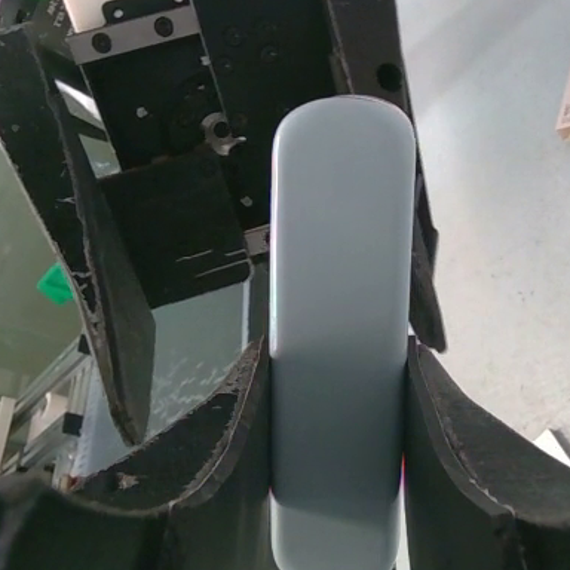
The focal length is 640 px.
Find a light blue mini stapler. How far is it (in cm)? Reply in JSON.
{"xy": [340, 297], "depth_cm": 12.6}
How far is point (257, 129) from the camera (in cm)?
20.9
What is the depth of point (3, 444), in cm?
103.6
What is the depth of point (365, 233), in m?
0.125
